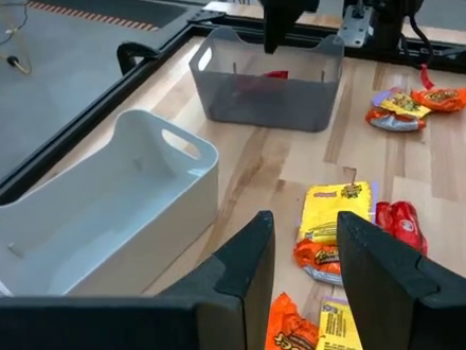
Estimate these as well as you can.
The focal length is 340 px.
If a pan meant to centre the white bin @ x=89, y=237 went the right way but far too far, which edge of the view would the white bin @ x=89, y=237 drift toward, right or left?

right

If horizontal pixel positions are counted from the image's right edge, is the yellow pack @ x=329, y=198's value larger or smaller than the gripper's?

smaller

